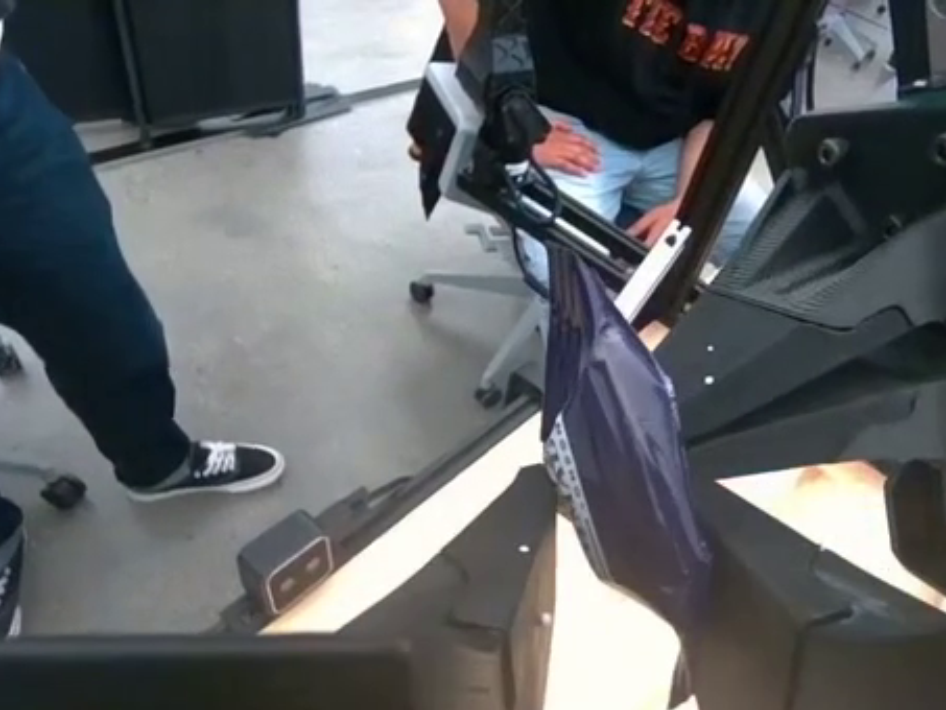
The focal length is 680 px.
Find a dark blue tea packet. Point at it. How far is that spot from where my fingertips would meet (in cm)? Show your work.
Where the fingertips would meet: at (615, 496), depth ≈ 10.9 cm
Dark blue tea packet: at (623, 427), depth ≈ 8.6 cm
Forward = object depth − fingertip depth = 8.6 − 10.9 = -2.3 cm
Right of the fingertips ≈ -0.1 cm
Down from the fingertips ≈ -1.3 cm
Total distance = √(forward² + right² + down²) = √((-2.3)² + (-0.1)² + (-1.3)²) = 2.6 cm
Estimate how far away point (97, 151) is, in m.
2.034
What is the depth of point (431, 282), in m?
1.881
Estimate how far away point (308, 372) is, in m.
1.615
